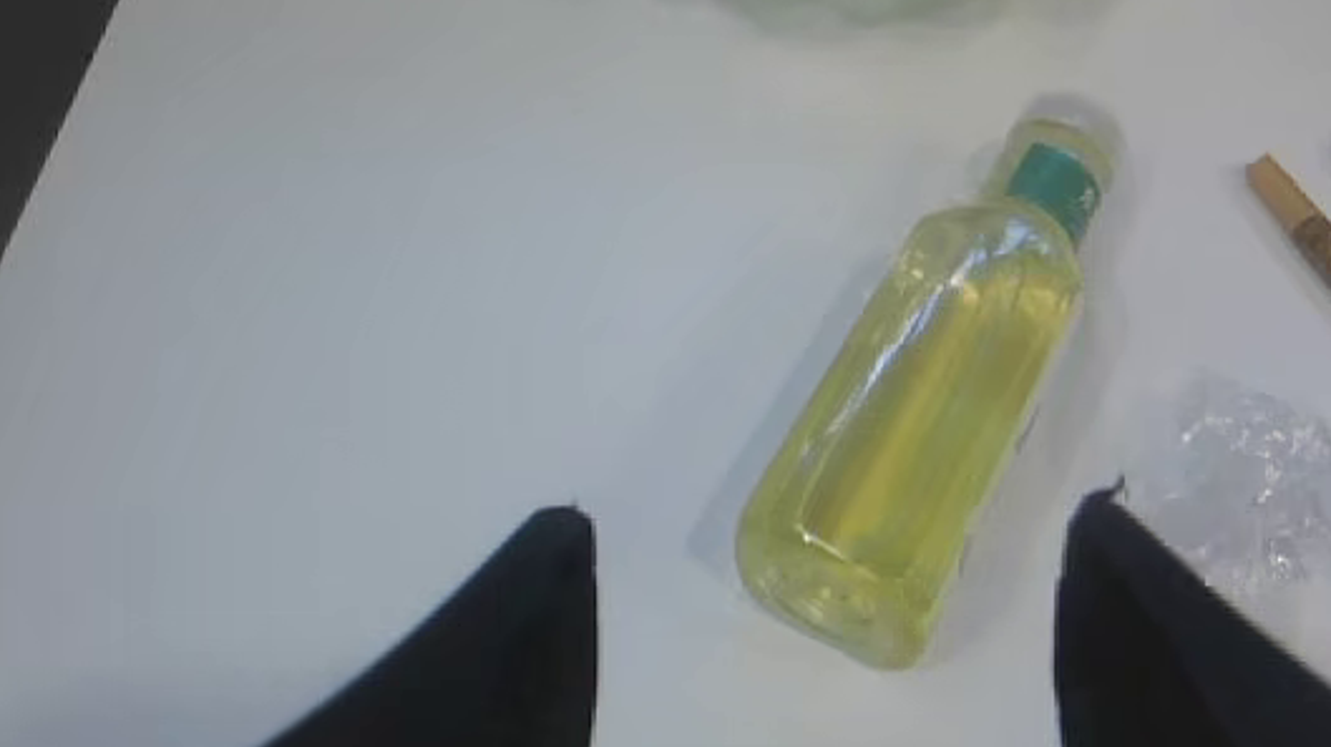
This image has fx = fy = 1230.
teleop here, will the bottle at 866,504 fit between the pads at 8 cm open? Yes
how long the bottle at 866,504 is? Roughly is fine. ~19 cm
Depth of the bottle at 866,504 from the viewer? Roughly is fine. ~34 cm
